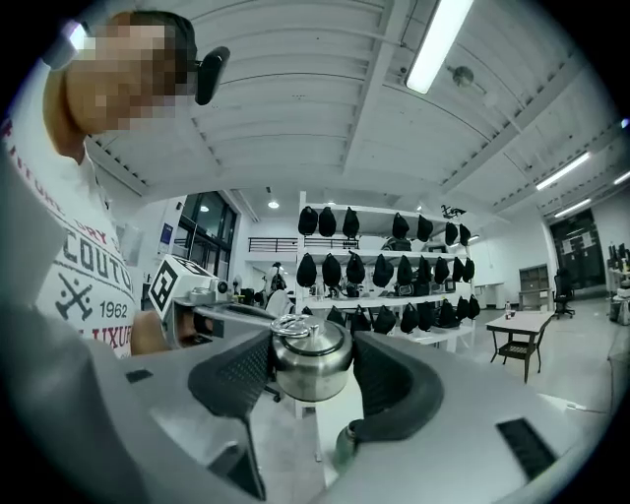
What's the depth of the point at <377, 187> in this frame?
2.09 m.
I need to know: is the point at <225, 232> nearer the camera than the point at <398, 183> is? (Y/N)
N.
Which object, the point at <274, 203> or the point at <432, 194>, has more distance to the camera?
The point at <274, 203>.
